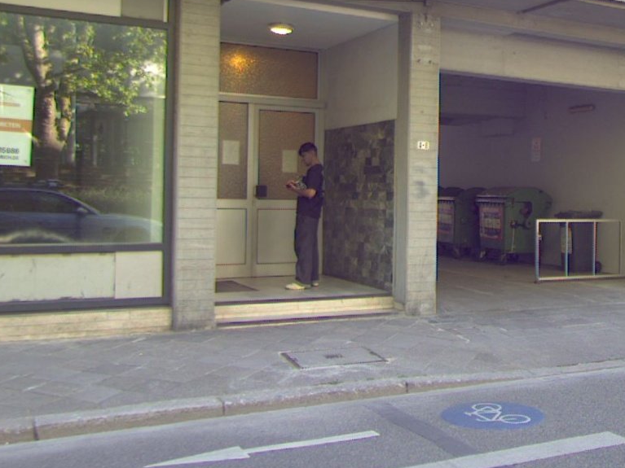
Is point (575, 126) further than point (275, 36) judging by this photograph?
Yes

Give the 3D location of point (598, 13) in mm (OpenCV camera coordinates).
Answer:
(3601, -2684, 9603)

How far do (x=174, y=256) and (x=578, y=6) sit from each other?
550 centimetres

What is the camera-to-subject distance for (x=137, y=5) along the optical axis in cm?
808

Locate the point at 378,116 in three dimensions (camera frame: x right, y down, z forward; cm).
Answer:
(80, -135, 955)

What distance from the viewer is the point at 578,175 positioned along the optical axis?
14237mm

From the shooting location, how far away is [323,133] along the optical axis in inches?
451

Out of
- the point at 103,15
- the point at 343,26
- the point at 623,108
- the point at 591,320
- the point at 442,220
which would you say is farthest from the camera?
the point at 442,220

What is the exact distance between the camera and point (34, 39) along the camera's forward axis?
9473 mm

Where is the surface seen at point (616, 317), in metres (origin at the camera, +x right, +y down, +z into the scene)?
(3.52, 0.95, 8.95)

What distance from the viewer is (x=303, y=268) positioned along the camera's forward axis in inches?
388

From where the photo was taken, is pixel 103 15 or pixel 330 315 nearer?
pixel 103 15

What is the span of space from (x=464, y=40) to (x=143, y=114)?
13.0 ft

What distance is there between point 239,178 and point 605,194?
6582mm

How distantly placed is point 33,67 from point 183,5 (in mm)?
4740

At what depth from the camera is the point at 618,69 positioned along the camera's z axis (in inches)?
428

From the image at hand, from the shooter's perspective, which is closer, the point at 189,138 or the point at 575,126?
the point at 189,138

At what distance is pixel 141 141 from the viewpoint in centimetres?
905

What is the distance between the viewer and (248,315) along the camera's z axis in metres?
8.60

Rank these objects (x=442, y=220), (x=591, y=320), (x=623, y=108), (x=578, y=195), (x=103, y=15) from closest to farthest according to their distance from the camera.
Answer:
(x=103, y=15), (x=591, y=320), (x=623, y=108), (x=578, y=195), (x=442, y=220)

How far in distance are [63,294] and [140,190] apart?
150cm

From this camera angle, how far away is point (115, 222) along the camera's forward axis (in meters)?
11.3

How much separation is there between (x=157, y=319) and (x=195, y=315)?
1.19 feet
